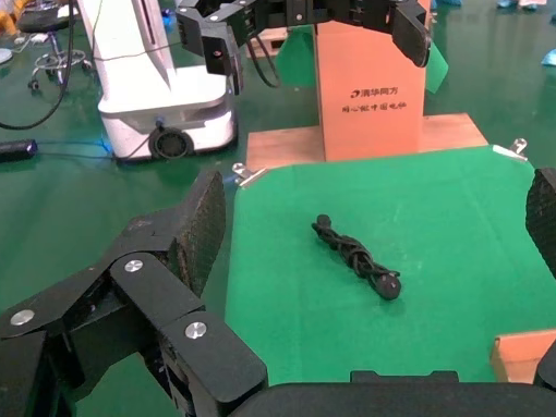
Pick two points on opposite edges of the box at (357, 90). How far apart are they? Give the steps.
True size ≈ 40.3 cm
Opposite edges: (319, 92), (424, 87)
Size in the image = sqrt((424 - 319)^2 + (92 - 87)^2) = 105 px
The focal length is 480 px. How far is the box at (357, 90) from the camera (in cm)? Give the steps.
Distance from the camera = focal length * true size / size in the image = 480 * 40.3 / 105 = 184.2 cm
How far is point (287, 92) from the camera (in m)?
2.75
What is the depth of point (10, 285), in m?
1.67
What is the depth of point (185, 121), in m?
2.18
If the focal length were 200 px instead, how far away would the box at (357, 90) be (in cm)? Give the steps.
Distance from the camera = focal length * true size / size in the image = 200 * 40.3 / 105 = 76.8 cm
